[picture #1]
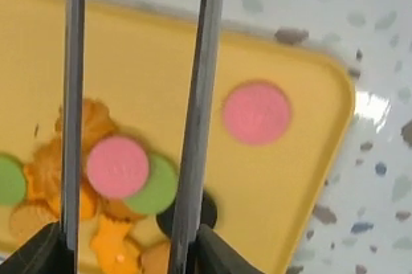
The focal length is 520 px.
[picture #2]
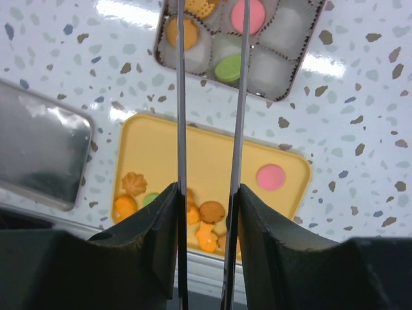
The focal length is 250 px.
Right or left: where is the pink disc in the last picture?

right

